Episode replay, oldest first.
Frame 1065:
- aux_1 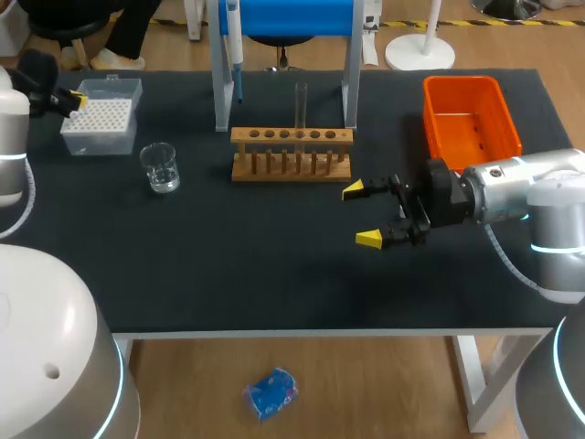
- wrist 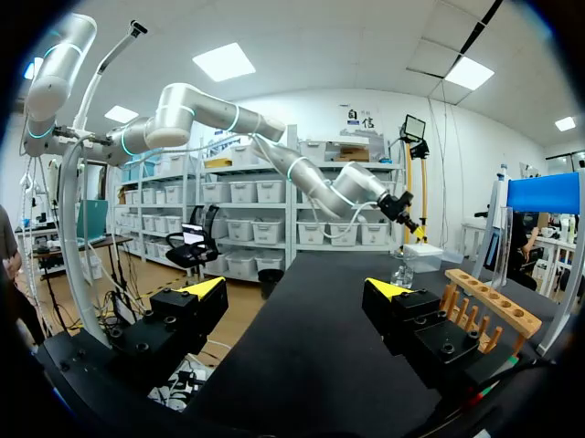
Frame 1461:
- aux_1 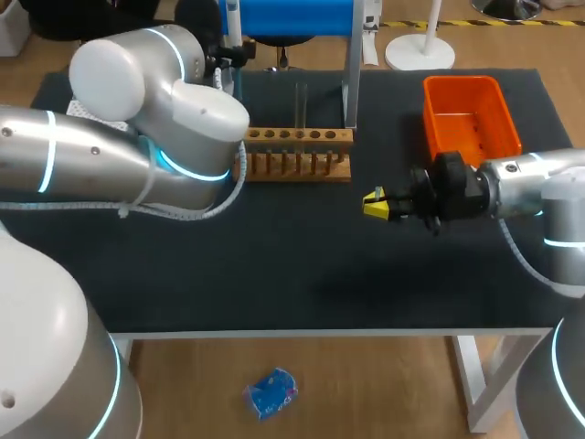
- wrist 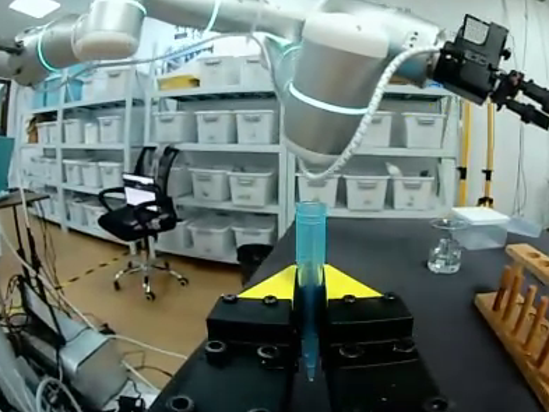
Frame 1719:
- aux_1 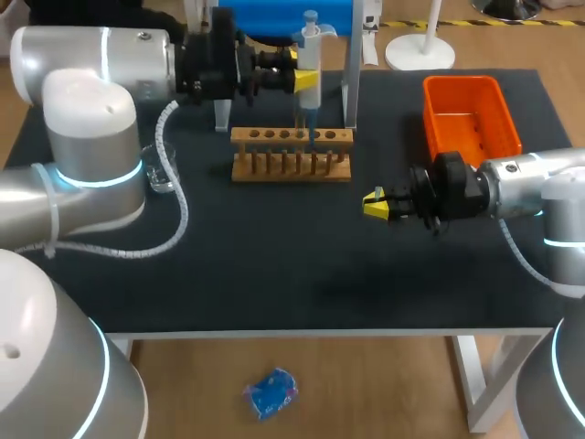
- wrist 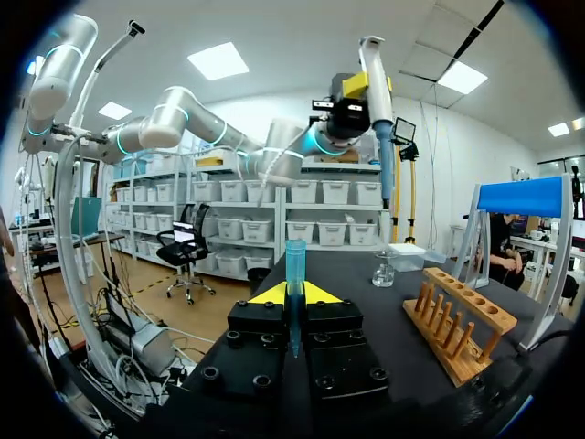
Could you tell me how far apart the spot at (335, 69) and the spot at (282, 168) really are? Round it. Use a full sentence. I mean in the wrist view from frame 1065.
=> The distance of the spot at (335, 69) from the spot at (282, 168) is about 2.1 metres.
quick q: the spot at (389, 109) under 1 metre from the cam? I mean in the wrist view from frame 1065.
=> no
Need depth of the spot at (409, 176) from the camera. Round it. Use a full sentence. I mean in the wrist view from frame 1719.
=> Along the camera's viewing axis, the spot at (409, 176) is 2.2 metres out.
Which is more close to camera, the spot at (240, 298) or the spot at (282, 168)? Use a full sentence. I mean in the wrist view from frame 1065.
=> Comparing the spot at (240, 298) and the spot at (282, 168), the smaller distance from the camera belongs to the spot at (282, 168).
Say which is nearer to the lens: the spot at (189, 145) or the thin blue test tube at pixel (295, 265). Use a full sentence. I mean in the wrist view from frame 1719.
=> The nearer to the camera, of the spot at (189, 145) and the thin blue test tube at pixel (295, 265), is the thin blue test tube at pixel (295, 265).
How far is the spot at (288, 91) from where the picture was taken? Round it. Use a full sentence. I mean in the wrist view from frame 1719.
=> The spot at (288, 91) sits 2.4 metres from the camera.
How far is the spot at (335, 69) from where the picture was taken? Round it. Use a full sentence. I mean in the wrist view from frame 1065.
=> The camera sees the spot at (335, 69) at a depth of 1.9 metres.
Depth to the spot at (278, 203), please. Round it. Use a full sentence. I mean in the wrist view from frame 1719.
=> The picture puts the spot at (278, 203) at a depth of 2.0 metres.
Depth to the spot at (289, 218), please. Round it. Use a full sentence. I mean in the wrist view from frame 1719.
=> The scene depth at the spot at (289, 218) is 2.2 metres.
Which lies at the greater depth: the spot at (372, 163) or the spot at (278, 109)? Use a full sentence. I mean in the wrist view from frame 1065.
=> As for the spot at (372, 163) and the spot at (278, 109), the farther away is the spot at (278, 109).
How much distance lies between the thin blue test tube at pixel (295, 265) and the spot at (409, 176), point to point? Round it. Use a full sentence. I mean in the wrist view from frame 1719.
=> Taking depth into account, the thin blue test tube at pixel (295, 265) and the spot at (409, 176) are 2.7 metres apart.
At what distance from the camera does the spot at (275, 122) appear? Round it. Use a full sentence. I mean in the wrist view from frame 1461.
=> The camera is separated from the spot at (275, 122) by 2.0 metres.
